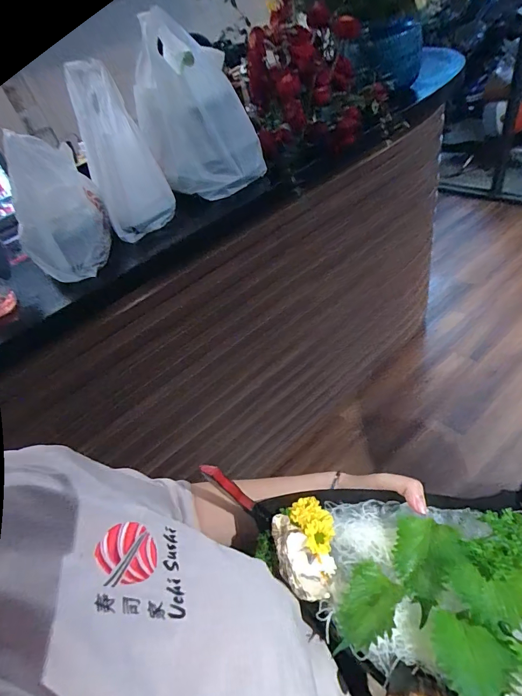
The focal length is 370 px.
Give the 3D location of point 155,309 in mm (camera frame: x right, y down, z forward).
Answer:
(-245, -91, 861)

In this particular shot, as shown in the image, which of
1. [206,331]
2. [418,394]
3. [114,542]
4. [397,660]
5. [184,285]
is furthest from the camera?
[418,394]

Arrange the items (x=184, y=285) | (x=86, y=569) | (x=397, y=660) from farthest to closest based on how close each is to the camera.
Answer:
(x=184, y=285), (x=397, y=660), (x=86, y=569)

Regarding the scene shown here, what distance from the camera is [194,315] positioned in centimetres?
96.0

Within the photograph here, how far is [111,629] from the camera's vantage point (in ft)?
0.62

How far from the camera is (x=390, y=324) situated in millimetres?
1630

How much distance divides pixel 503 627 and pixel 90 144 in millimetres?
998

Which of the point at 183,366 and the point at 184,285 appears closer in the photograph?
the point at 184,285

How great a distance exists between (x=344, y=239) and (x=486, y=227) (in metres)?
1.79

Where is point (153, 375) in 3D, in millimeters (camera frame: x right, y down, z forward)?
(-281, 72, 964)

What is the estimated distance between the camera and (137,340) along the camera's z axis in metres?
0.88

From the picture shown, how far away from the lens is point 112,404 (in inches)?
35.85

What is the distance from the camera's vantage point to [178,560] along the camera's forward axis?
241 millimetres

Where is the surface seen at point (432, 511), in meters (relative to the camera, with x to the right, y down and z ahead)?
(0.176, 0.168, 0.380)

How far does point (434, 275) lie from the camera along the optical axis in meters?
2.15

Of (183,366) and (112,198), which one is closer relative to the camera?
(112,198)

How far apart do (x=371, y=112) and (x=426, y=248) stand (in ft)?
2.29

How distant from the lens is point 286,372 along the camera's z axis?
134.3 cm

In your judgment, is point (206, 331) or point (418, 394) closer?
point (206, 331)

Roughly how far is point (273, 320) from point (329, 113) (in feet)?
1.88

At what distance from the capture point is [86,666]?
170mm

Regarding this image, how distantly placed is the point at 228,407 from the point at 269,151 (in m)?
0.76

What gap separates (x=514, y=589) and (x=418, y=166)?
134.7 centimetres
